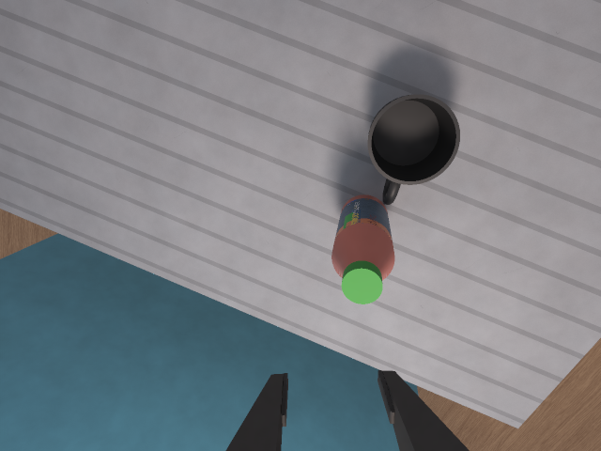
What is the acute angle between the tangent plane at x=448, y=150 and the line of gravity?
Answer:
around 2 deg
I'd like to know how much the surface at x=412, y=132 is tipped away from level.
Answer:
around 0 deg
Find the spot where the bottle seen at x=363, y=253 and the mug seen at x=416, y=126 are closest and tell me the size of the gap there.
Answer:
around 0.8 cm
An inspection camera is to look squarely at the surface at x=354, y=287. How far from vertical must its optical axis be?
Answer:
around 0 deg
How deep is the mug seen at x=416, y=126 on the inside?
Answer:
around 6.4 cm
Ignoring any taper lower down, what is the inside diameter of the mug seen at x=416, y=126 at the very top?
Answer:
around 7.0 cm
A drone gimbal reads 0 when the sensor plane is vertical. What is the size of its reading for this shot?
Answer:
around 67 deg
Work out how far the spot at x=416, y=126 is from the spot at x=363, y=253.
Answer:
around 16.4 cm
